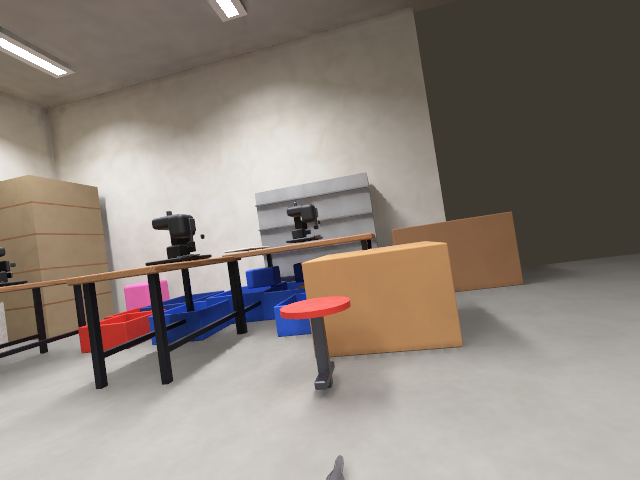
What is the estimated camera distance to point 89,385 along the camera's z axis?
2163mm

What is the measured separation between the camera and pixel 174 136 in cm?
540.1

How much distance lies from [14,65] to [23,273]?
9.982 ft

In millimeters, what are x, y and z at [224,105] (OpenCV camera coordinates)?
(-1568, -2208, 5220)

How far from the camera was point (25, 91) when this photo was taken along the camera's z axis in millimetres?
5296

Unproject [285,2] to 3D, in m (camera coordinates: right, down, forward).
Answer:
(-0.458, -3.152, 4.220)

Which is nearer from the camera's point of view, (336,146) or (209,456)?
(209,456)

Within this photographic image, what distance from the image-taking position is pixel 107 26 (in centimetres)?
418.3

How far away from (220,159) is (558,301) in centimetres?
481.1

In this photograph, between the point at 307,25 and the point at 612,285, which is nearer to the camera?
the point at 612,285

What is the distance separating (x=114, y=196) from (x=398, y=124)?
4.983 m

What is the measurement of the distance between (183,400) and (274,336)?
1.090m

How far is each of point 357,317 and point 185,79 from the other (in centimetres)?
527.1

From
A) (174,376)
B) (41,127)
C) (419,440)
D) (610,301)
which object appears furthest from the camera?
(41,127)

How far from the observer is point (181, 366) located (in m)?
2.282

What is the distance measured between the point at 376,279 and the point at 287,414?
0.910 metres

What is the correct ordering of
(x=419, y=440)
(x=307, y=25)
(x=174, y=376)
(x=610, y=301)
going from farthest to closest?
1. (x=307, y=25)
2. (x=610, y=301)
3. (x=174, y=376)
4. (x=419, y=440)

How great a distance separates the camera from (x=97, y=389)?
206.0 centimetres

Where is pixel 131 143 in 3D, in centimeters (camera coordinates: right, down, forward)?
(-329.9, -168.9, 556.5)

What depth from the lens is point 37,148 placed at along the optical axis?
18.426 ft

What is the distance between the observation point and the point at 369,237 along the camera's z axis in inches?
106.36

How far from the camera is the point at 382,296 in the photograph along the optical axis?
1.947m

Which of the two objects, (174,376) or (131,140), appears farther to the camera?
(131,140)
